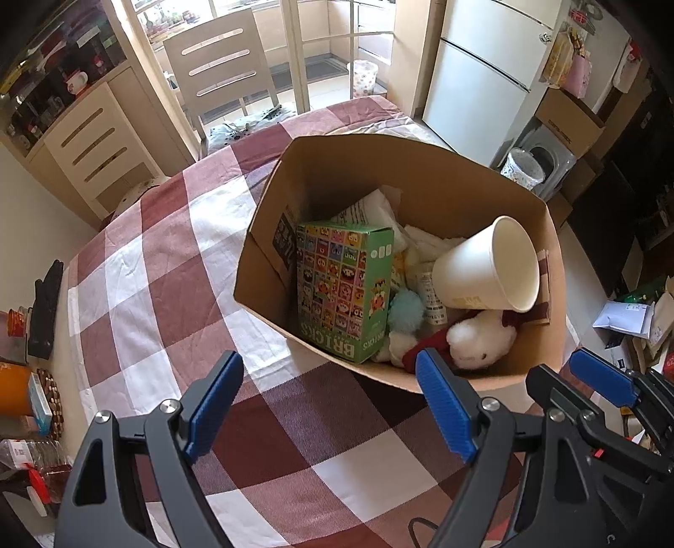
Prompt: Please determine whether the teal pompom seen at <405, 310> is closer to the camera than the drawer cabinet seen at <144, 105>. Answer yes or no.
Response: yes

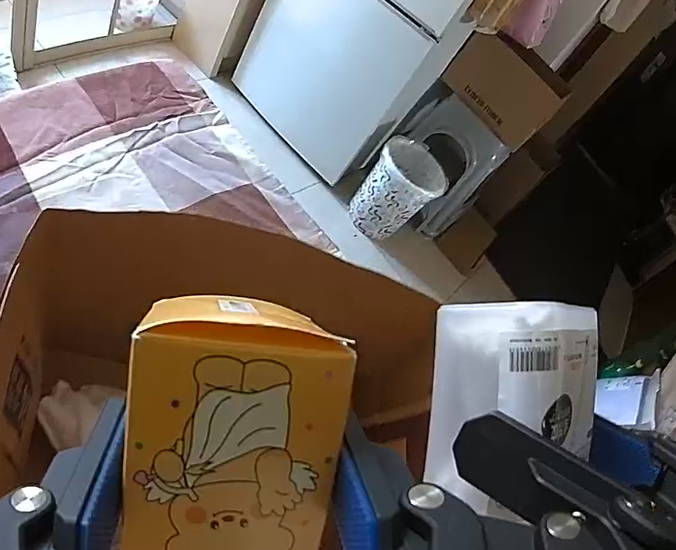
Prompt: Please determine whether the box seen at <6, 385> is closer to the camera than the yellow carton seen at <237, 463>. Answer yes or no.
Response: no

